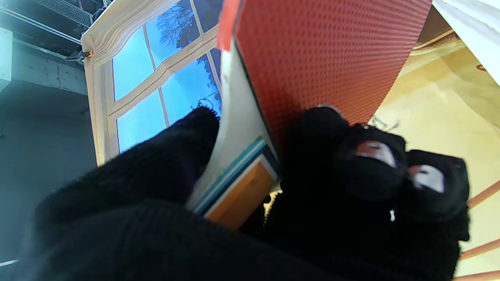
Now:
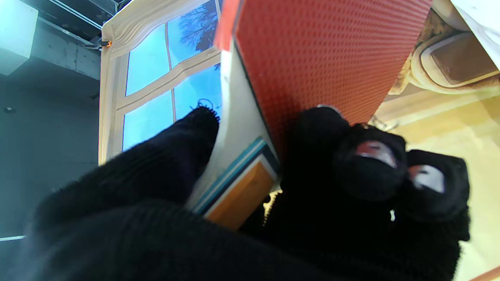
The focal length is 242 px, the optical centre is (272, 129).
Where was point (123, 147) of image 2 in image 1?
[120, 150]
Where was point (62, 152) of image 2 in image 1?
[58, 170]
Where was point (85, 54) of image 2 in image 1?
[66, 70]
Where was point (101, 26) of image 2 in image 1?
[79, 39]
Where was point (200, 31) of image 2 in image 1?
[178, 28]
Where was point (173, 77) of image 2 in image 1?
[158, 76]
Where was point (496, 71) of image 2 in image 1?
[452, 29]
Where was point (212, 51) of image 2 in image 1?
[192, 46]
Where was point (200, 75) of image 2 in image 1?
[184, 70]
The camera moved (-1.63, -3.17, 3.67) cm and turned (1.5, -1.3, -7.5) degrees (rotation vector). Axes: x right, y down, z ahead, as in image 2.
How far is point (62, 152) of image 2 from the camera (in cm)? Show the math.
In image 1: (58, 170)
Lens distortion: small
Corrected for the turn = (58, 170) rotated by (-1.5, 1.3, 7.5) degrees = (63, 148)
Disparity in y = 148 − 152 = -4 px, too small to triangulate
Estimated depth ≈ 230.6 cm
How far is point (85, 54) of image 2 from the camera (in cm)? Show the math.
In image 1: (66, 70)
Lens distortion: small
Corrected for the turn = (66, 70) rotated by (-1.5, 1.3, 7.5) degrees = (85, 52)
Disparity in y = 52 − 54 = -2 px, too small to triangulate
Estimated depth ≈ 252.4 cm
